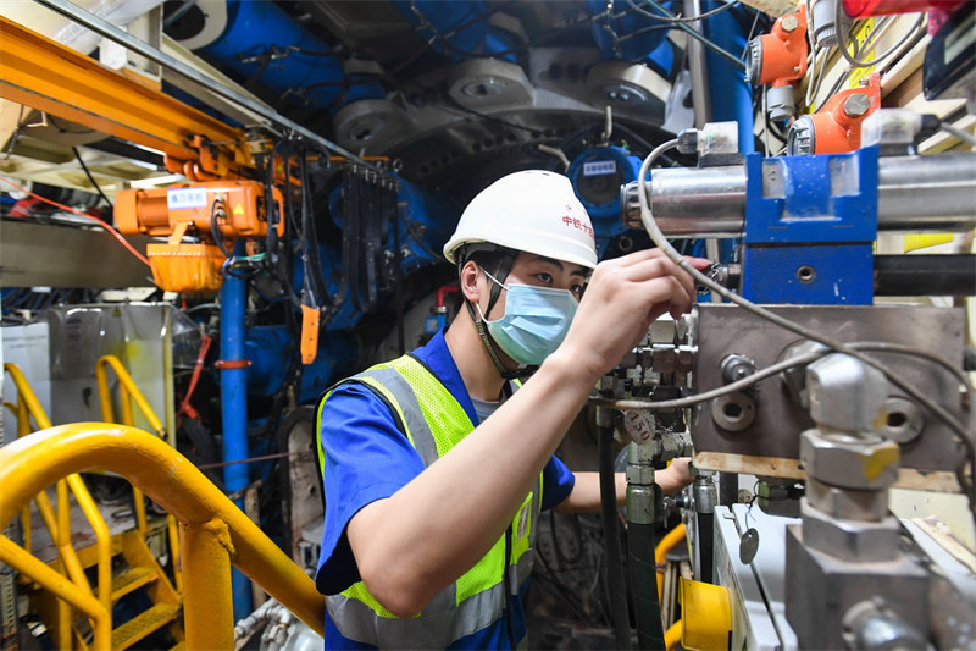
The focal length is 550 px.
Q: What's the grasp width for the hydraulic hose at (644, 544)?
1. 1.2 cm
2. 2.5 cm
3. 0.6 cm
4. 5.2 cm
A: 4
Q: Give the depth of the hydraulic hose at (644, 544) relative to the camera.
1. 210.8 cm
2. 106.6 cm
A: 2
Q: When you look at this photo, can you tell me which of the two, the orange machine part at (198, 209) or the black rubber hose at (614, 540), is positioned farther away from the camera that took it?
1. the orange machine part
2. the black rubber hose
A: 1
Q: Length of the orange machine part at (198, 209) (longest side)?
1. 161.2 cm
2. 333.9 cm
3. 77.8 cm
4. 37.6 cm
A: 3
